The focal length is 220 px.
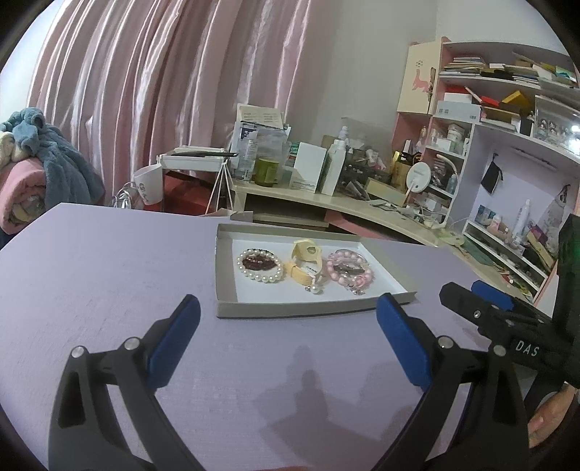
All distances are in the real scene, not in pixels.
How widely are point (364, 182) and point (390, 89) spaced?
670 millimetres

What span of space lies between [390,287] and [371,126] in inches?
43.39

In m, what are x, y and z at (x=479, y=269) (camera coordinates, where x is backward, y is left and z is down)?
(-0.584, -0.689, 0.121)

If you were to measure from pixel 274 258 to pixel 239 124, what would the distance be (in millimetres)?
658

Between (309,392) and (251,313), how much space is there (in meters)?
0.105

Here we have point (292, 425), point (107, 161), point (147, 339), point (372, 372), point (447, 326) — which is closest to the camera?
point (147, 339)

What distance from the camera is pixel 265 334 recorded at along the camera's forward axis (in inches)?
8.76

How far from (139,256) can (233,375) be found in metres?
0.225

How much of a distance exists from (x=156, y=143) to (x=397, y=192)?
47.18 inches

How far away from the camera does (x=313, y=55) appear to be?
0.874 metres

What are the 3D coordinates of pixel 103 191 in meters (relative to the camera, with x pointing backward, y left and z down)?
(-0.826, 0.948, -0.232)

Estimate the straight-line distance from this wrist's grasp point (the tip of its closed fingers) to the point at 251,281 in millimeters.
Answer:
176

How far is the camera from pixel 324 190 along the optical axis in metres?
0.915

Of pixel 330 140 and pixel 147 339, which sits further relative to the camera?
pixel 330 140

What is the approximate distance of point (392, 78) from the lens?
1.022 m

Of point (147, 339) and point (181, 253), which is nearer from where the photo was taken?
point (147, 339)

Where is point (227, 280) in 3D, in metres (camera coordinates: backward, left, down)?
(-0.285, 0.082, 0.058)

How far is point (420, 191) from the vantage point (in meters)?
1.020

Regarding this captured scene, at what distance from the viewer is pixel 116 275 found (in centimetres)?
22.7

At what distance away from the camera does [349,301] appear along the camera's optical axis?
0.264m

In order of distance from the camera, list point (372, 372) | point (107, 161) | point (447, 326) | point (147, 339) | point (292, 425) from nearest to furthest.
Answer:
point (147, 339) < point (292, 425) < point (372, 372) < point (447, 326) < point (107, 161)

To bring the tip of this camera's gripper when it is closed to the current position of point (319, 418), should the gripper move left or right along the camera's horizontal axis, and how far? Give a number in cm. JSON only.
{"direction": "right", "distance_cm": 2.7}

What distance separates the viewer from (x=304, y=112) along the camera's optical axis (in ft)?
3.386

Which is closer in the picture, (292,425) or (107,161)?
(292,425)

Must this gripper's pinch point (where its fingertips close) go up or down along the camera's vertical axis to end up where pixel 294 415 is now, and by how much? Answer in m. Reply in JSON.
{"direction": "down", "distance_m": 0.116}

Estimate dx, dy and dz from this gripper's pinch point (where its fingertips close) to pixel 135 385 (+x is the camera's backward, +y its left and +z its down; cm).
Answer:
(8.6, 4.7, 1.1)

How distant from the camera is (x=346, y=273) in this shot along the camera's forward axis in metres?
0.364
